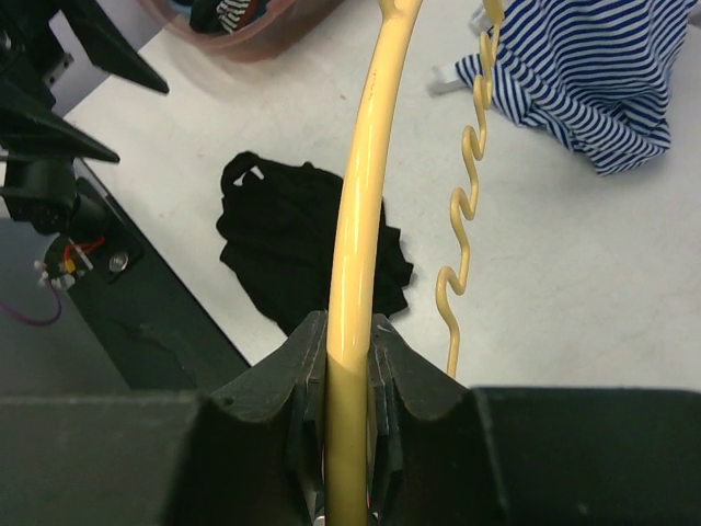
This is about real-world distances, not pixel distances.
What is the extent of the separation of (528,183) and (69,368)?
2.121ft

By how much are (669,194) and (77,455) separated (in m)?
0.597

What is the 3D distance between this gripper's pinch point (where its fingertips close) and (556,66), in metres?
0.357

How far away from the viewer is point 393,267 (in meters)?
0.488

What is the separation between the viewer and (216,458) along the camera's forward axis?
38mm

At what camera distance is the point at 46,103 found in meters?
0.351

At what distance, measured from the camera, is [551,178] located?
518 millimetres

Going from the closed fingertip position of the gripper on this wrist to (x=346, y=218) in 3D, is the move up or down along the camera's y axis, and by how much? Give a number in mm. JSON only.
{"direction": "up", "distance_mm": 30}

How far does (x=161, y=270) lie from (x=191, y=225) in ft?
0.246

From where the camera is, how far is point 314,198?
50.3 centimetres

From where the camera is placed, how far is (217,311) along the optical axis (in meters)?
0.558

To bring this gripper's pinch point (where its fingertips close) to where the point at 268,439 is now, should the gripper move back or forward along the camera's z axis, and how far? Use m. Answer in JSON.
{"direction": "back", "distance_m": 0.103}

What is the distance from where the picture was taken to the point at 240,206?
0.532 meters

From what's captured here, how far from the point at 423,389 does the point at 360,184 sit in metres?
0.053

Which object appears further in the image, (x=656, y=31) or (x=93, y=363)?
(x=93, y=363)

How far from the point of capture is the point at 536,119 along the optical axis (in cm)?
53.3

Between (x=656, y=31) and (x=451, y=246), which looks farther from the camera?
(x=451, y=246)

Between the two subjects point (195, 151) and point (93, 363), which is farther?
point (195, 151)

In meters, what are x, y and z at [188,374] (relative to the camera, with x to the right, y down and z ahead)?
(-0.199, 0.141, 0.537)

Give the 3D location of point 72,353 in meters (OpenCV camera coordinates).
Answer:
(-0.379, 0.126, 0.586)

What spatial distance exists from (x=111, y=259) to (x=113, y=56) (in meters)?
0.341

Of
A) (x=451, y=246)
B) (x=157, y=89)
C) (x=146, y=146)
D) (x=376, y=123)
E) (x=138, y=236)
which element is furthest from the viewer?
(x=146, y=146)

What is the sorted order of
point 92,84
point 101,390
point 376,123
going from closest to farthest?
point 376,123 < point 101,390 < point 92,84

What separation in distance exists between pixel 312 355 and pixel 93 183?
0.715m

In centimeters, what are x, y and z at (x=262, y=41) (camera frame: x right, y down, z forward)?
(-12.6, -32.3, 62.7)

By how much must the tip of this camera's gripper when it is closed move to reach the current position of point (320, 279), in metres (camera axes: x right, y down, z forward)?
(-0.029, 0.002, 0.346)

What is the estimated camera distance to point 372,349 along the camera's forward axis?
106 mm
